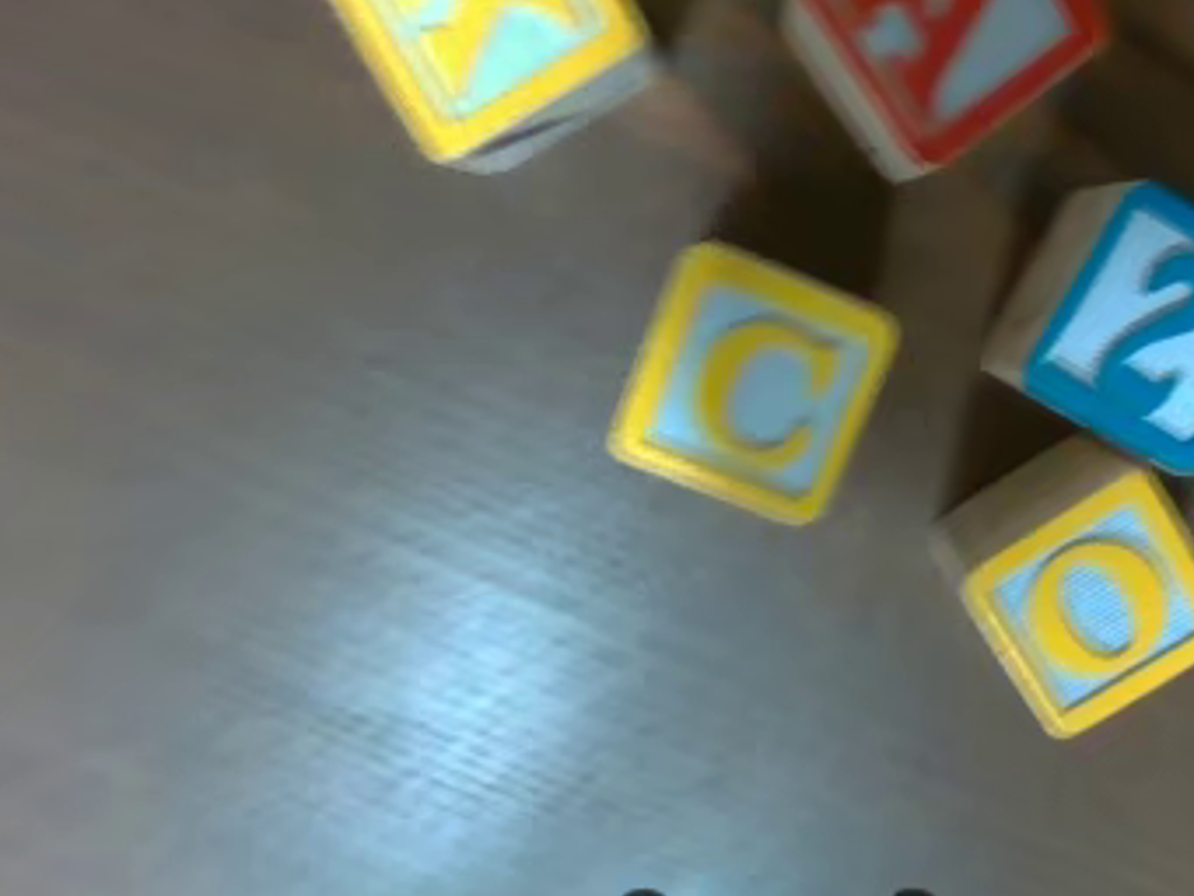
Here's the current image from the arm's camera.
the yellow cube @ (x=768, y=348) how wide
3.0 cm.
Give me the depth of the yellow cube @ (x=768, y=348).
14.8 cm.
